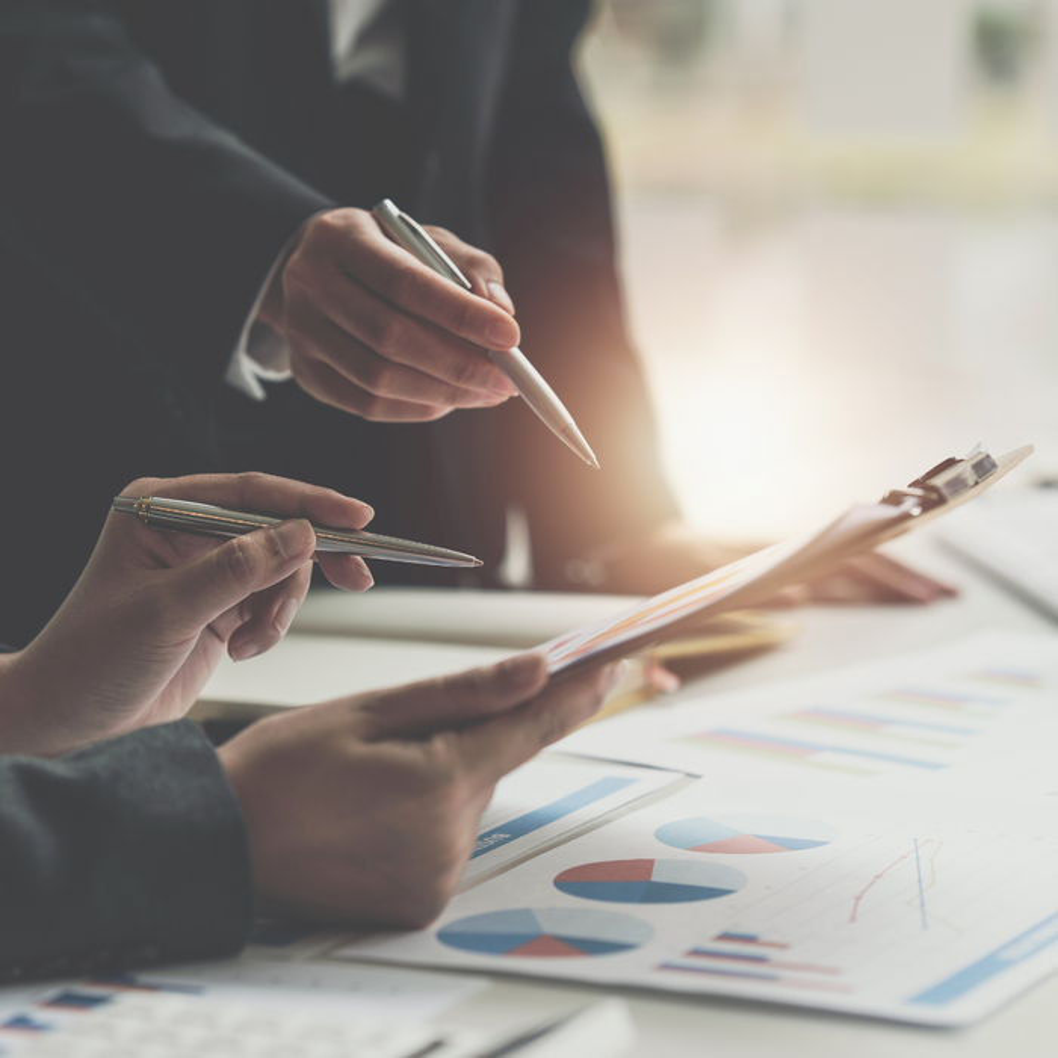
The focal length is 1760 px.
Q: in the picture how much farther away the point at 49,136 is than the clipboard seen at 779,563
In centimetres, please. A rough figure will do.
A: It's 28 centimetres deeper.
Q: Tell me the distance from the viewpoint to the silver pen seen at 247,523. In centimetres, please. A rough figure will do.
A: 64 centimetres, roughly.
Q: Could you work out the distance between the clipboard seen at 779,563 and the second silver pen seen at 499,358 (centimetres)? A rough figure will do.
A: That's roughly 18 centimetres.
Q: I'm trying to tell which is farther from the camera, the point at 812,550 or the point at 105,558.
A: The point at 105,558 is further away.
